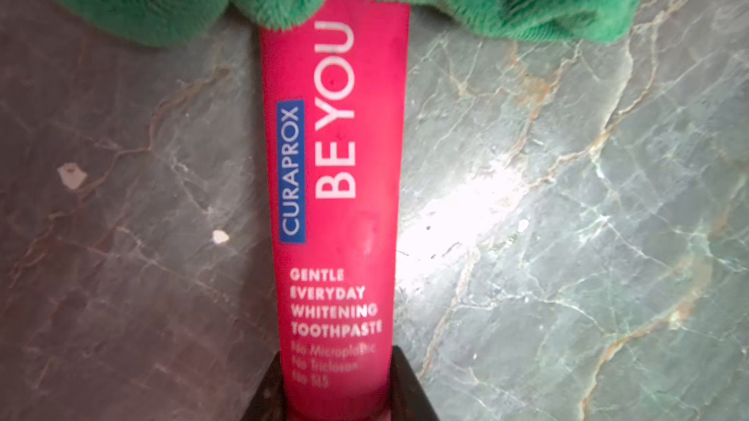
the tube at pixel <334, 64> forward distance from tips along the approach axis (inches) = 0.6
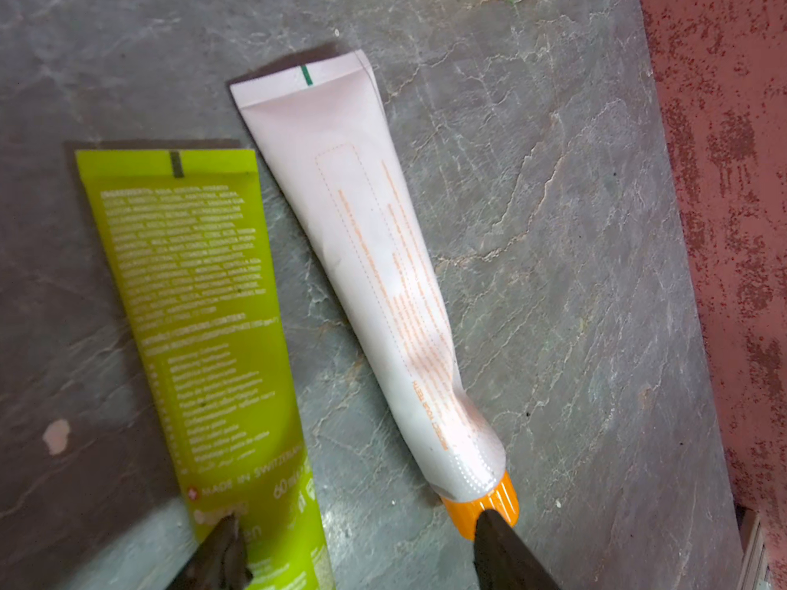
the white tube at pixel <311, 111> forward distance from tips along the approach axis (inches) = 3.1
